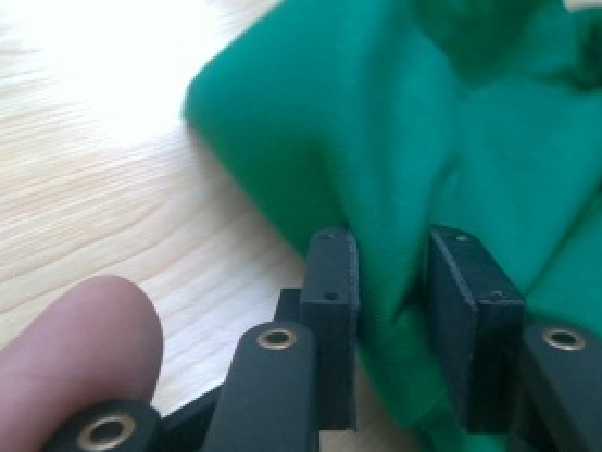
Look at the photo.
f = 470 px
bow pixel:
bow not visible
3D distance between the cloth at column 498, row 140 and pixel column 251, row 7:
122 millimetres
